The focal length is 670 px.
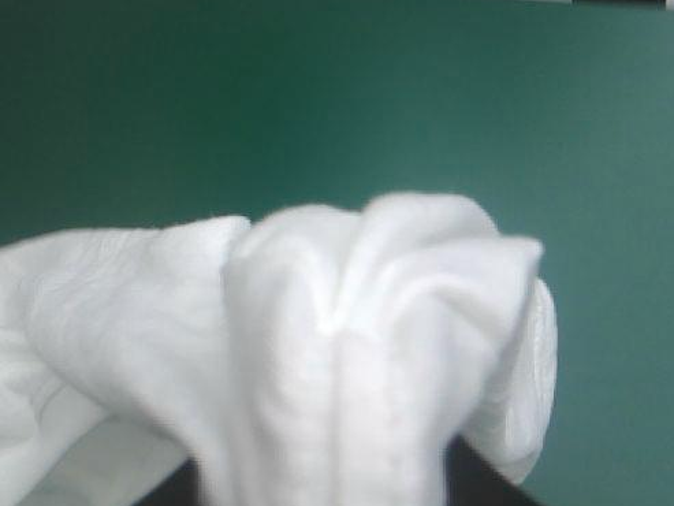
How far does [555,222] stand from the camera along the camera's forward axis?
1.570 ft

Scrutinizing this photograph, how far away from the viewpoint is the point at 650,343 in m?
0.44

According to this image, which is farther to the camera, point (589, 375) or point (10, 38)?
point (10, 38)

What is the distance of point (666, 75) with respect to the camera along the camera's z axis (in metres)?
0.51

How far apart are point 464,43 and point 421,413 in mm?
513

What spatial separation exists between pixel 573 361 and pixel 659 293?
0.242 ft

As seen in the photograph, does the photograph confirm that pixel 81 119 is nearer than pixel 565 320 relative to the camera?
No

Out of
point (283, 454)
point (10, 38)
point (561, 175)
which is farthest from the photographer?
point (10, 38)

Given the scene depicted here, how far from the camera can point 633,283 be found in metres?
0.45

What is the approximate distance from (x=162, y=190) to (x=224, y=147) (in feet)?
0.20

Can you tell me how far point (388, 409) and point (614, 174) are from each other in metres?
0.45

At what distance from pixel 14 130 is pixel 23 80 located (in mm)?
57

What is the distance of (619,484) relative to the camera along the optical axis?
40.8 cm

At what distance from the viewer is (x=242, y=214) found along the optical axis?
0.52 m

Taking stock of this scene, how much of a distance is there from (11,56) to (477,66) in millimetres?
432

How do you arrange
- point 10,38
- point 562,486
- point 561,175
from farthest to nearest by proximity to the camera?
1. point 10,38
2. point 561,175
3. point 562,486

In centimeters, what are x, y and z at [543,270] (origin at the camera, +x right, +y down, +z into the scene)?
(14.1, 1.1, 46.6)

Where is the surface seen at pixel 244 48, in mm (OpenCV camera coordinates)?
(-83, -182, 588)

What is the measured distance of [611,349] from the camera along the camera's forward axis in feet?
1.44

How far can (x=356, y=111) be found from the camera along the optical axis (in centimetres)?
54.1

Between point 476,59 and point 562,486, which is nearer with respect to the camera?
point 562,486

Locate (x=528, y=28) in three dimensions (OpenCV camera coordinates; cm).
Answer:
(15.8, -18.6, 55.0)

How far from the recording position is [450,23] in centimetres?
56.4
